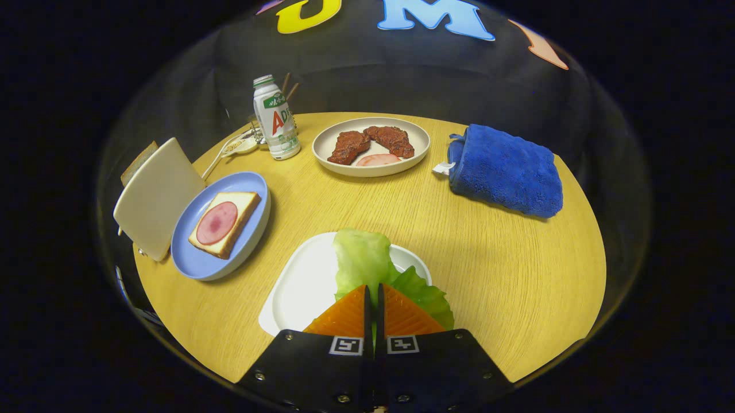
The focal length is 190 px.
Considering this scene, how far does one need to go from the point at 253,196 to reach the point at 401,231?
0.666ft

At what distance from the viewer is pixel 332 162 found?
256 millimetres

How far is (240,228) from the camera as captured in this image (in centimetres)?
19.0

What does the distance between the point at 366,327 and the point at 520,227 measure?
0.759ft

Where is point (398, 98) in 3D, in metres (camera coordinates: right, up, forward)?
(0.080, 0.396, 0.469)

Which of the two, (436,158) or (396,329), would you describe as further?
(436,158)

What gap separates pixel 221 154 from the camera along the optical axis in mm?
388

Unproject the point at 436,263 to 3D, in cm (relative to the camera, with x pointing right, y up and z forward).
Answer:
(6.4, -6.2, 17.1)

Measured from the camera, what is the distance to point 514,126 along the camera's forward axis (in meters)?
0.388

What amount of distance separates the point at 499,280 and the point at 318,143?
367 mm

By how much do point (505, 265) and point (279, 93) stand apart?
1.461ft

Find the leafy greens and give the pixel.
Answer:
(367,258)

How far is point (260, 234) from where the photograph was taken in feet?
0.601

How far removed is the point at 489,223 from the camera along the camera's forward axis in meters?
0.197

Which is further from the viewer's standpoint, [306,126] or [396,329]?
[306,126]

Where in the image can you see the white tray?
(298, 287)

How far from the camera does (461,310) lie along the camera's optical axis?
0.133 metres

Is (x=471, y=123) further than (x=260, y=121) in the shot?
Yes

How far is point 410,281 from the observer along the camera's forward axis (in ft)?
0.463
